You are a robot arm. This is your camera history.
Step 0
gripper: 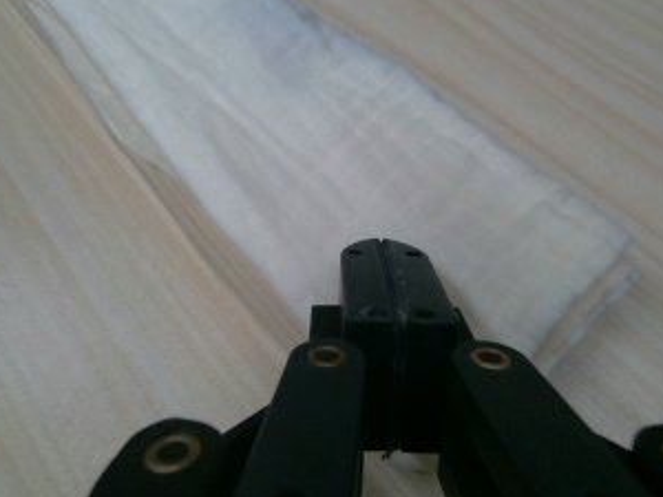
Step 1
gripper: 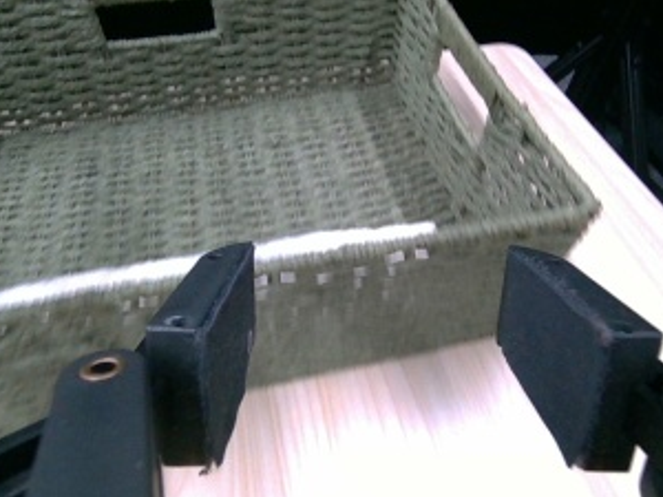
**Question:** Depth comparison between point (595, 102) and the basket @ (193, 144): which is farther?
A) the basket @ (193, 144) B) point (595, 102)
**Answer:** B

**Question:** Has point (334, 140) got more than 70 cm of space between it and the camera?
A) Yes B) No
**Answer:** B

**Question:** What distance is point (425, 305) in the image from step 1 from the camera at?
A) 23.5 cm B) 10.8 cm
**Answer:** A

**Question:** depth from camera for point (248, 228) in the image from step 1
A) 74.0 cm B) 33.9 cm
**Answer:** B

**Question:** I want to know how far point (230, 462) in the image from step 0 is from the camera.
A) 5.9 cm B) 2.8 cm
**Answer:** A

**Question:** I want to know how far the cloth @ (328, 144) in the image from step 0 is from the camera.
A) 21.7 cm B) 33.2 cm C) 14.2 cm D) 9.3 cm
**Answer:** C

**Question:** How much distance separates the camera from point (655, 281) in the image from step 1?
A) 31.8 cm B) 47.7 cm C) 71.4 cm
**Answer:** A

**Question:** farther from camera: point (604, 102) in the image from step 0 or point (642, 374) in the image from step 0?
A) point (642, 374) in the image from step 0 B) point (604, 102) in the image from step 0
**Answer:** B

